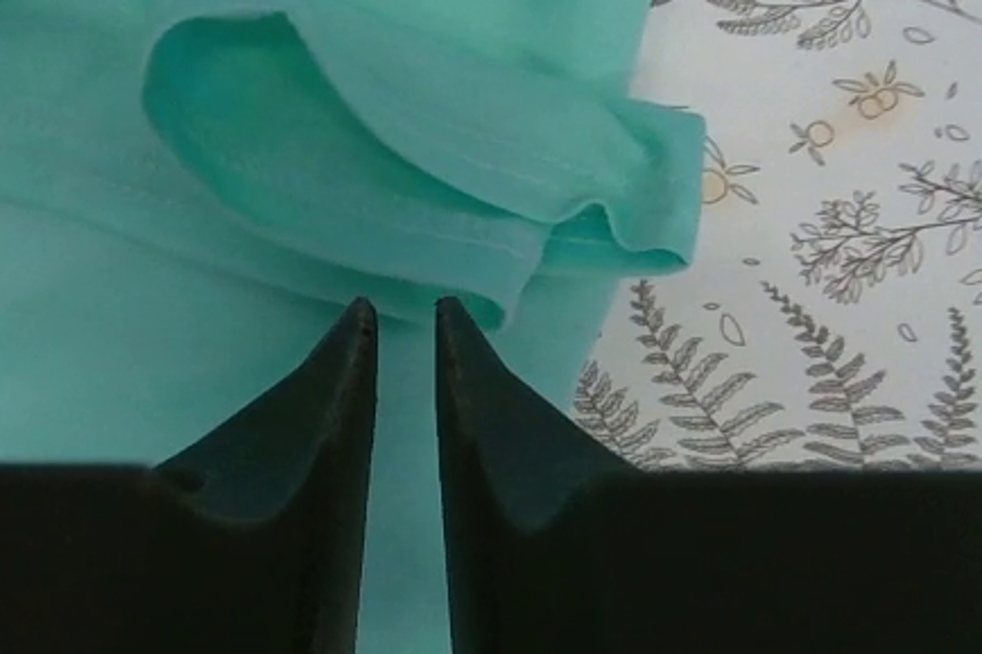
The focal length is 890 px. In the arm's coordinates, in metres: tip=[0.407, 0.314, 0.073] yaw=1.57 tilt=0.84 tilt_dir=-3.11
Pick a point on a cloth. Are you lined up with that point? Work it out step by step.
Cloth: at (157, 5)
Going straight down, the gripper lands at: (411, 296)
Error right in the picture ≈ -0.050 m
Error up in the picture ≈ 0.057 m
Picture right, in the arm's axes = (cos(yaw), sin(yaw)) = (cos(1.57), sin(1.57)) = (0.001, 1.000)
Picture up, in the arm's axes = (-sin(yaw), cos(yaw)) = (-1.000, 0.001)
Move = error right * picture right + error up * picture up = -0.050 * (0.001, 1.000) + 0.057 * (-1.000, 0.001) = (-0.057, -0.050) m
New position = tip + move = (0.407, 0.314) + (-0.057, -0.050) = (0.350, 0.264) m
Length of the move = sqrt((-0.057)^2 + (-0.050)^2) = 0.076 m
Lined up (within 0.02 m)? 0.076 >= 0.02, so no
